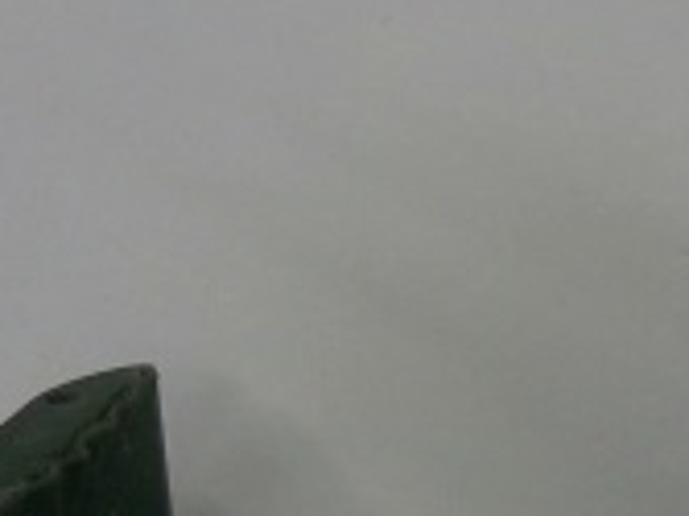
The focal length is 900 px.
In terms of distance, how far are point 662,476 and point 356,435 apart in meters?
0.037

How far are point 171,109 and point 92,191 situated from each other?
0.018 metres

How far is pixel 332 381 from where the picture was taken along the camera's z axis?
113mm

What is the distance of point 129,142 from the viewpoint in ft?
0.454

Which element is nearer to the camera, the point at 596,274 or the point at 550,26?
the point at 596,274

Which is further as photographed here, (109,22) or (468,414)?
(109,22)

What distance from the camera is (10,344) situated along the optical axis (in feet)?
0.397

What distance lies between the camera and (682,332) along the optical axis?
11.2 cm

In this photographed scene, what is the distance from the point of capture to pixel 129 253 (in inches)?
5.01

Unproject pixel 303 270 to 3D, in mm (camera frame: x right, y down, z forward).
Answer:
(-5, 2, 123)

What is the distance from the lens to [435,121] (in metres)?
0.135

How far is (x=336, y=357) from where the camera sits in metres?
0.115

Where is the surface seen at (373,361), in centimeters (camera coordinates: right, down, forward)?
(0.4, 1.3, 11.4)

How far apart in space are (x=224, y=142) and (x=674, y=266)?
2.63 inches

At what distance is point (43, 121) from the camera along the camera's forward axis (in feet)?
0.466

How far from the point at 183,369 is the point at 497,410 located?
0.040 metres

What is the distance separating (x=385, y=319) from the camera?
11.7 centimetres

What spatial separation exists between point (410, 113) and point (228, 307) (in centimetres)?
4.1

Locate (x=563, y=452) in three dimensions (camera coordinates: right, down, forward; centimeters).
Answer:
(2.6, 2.3, 10.5)

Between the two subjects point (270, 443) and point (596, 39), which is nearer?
point (270, 443)

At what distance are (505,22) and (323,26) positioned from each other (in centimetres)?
2.9
